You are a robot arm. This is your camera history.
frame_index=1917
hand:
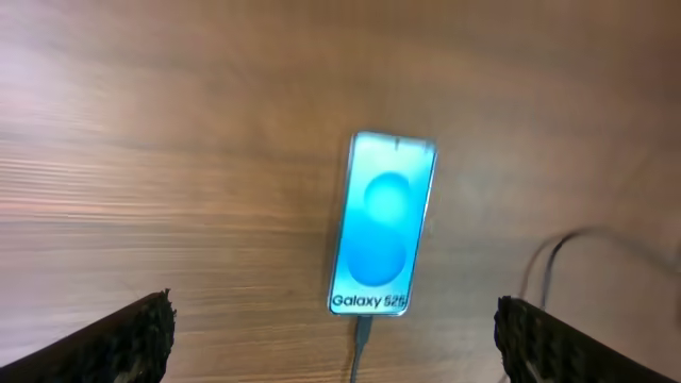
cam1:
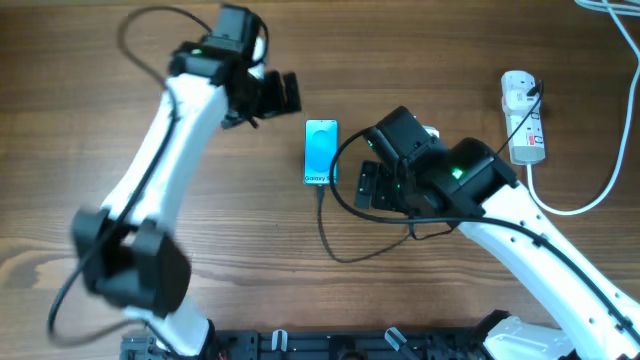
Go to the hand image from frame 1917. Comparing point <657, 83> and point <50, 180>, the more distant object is point <657, 83>.
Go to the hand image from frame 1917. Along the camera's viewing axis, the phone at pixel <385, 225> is 28 cm out.
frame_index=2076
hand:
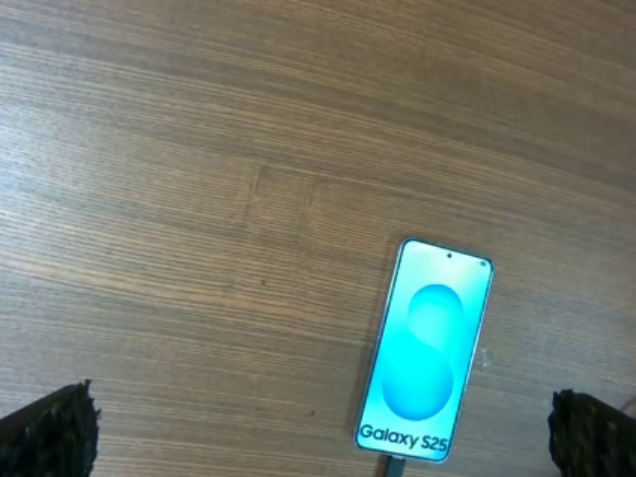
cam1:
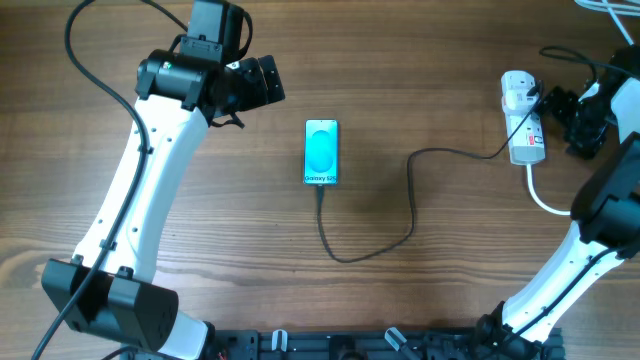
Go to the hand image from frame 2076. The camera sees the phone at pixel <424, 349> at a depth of 33 cm.
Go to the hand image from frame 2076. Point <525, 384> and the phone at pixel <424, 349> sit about 9 cm from each other.
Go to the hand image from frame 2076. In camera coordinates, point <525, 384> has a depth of 35 cm.
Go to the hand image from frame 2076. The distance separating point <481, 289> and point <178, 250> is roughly 21 cm.
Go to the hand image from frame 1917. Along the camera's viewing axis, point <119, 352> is 7 cm out.
